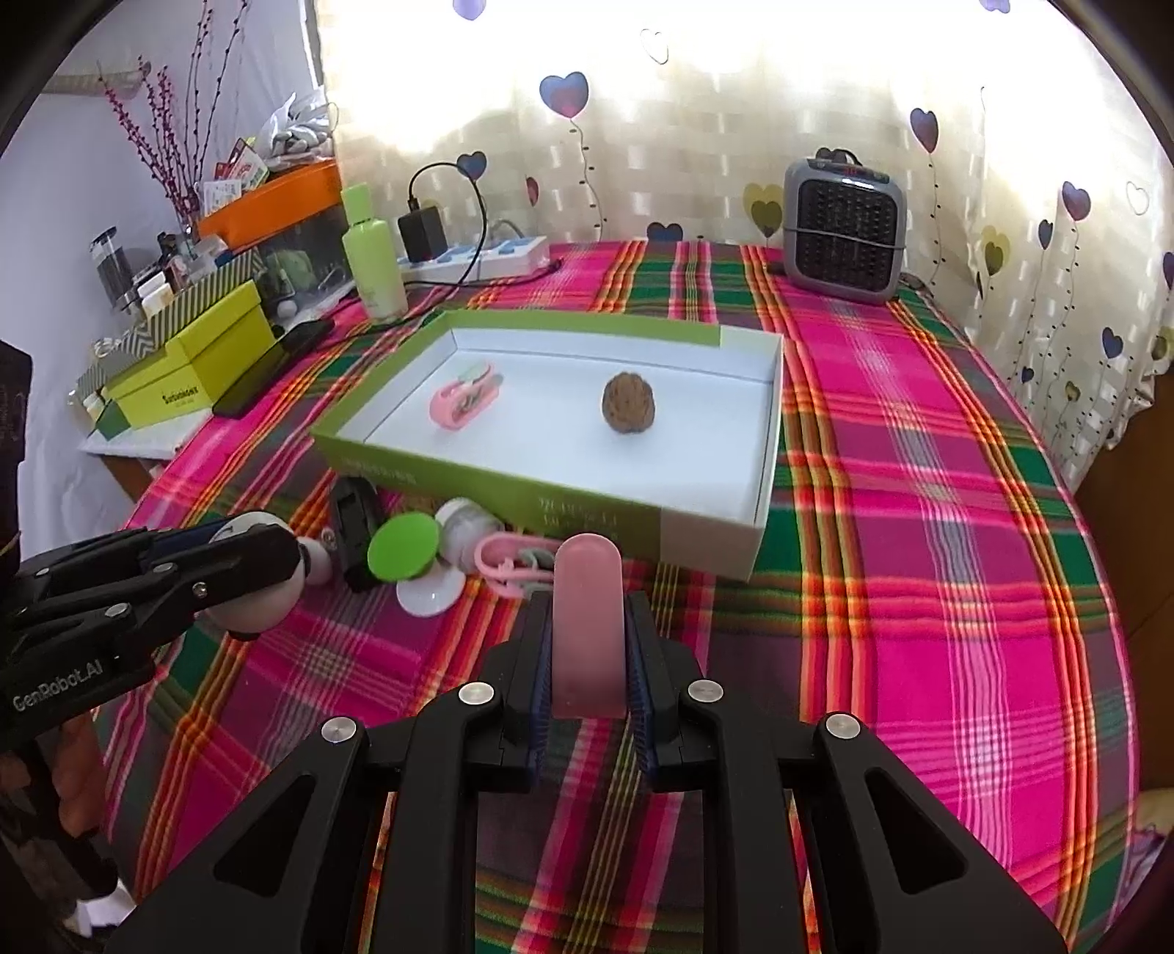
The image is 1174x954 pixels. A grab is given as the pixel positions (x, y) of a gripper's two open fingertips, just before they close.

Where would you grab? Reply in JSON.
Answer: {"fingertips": [[434, 437], [510, 369]]}

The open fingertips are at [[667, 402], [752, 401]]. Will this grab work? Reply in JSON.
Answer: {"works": false, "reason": "misses"}

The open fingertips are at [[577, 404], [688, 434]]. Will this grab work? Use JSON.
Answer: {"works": true}

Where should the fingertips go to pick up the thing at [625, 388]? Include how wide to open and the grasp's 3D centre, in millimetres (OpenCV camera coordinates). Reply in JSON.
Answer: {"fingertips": [[584, 421], [674, 415]], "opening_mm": 49, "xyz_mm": [25, -40, 240]}

